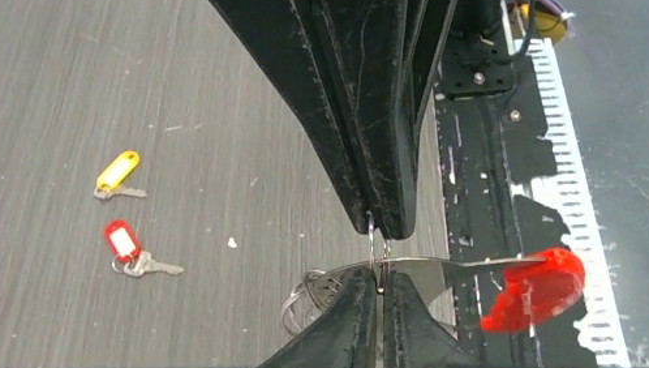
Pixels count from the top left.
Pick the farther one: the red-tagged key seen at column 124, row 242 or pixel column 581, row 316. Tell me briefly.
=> The farther one is the red-tagged key seen at column 124, row 242.
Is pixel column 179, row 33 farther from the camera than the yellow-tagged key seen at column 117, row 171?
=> Yep.
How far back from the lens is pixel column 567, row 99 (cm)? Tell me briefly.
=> Estimated at 53.4 cm.
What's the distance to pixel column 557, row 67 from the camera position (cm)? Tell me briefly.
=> Somewhere near 55.7 cm.
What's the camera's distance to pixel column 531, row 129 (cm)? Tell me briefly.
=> 52.0 cm from the camera.
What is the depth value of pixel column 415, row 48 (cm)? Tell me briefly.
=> Somewhere near 13.5 cm.
